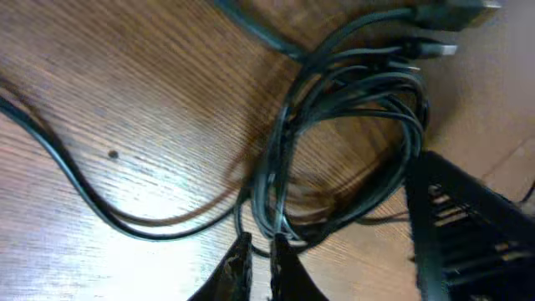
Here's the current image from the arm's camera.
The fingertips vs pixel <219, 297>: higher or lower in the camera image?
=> higher
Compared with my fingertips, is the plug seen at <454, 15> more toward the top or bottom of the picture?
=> top
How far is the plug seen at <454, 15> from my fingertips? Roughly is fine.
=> 13 centimetres
